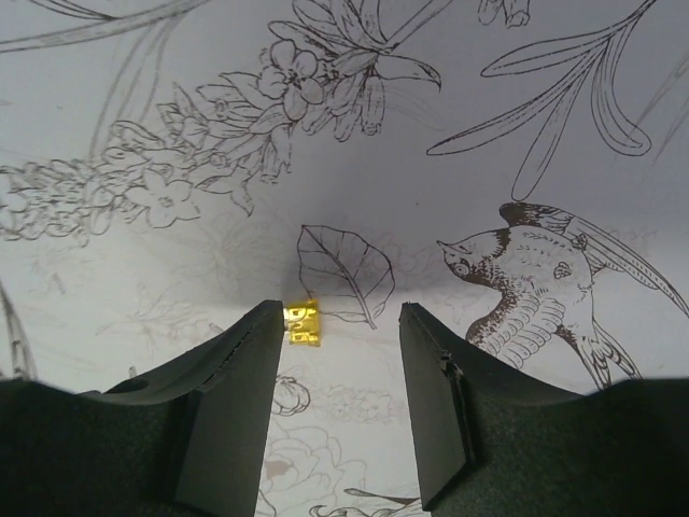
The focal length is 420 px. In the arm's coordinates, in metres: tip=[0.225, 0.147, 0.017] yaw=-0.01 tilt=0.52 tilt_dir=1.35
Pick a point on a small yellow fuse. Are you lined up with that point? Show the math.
Small yellow fuse: at (303, 318)
Going straight down, the gripper lands at: (329, 297)
Error right in the image ~ -0.010 m
Error up in the image ~ -0.007 m
Image right, in the arm's axes = (cos(yaw), sin(yaw)) = (cos(-0.01), sin(-0.01)) = (1.000, -0.010)
Image up, in the arm's axes = (-sin(yaw), cos(yaw)) = (0.010, 1.000)
Move = error right * image right + error up * image up = -0.010 * (1.000, -0.010) + (-0.007) * (0.010, 1.000) = (-0.010, -0.007) m
Target = tip + move = (0.225, 0.147) + (-0.010, -0.007) = (0.215, 0.140) m
Distance to move = sqrt((-0.010)**2 + (-0.007)**2) = 0.012 m
Lined up (within 0.02 m)? 0.012 < 0.02, so yes
